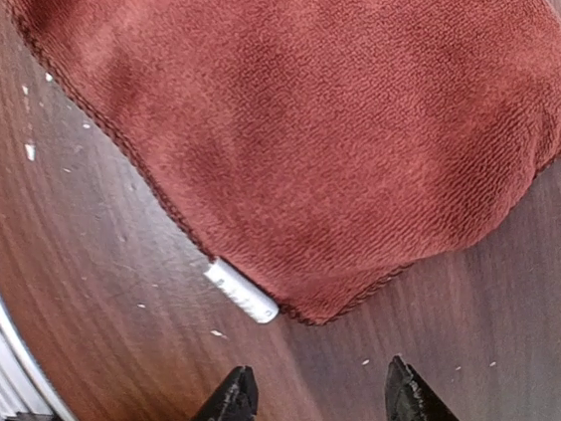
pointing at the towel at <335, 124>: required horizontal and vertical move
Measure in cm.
right 0.4 and up 6.8
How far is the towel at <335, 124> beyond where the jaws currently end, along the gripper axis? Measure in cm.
4.0
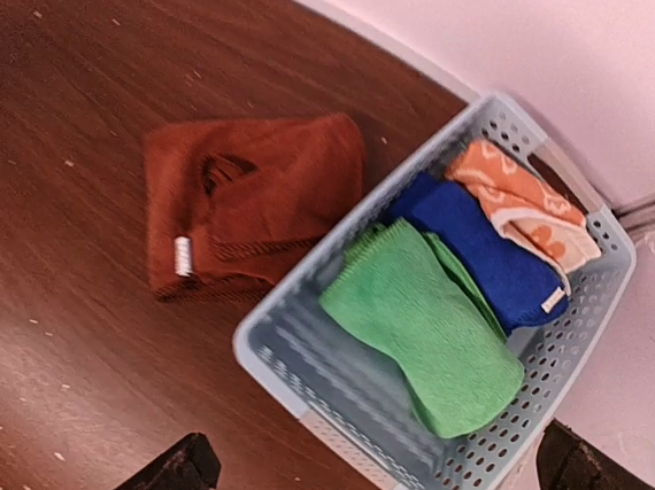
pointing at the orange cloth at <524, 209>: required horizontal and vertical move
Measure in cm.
right 11.3 and up 0.4
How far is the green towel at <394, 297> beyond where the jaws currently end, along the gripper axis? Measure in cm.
16.7
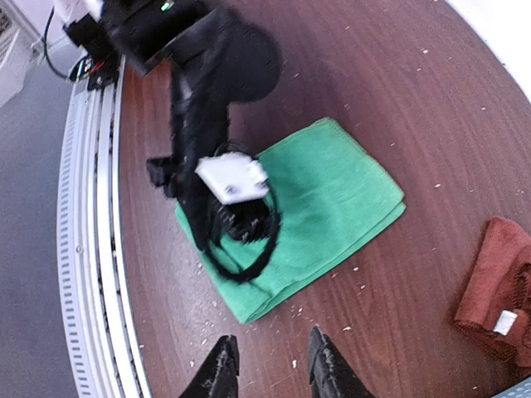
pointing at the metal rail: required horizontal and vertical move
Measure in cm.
left 22.0 and down 20.2
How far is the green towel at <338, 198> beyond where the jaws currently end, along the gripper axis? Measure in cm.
21.9
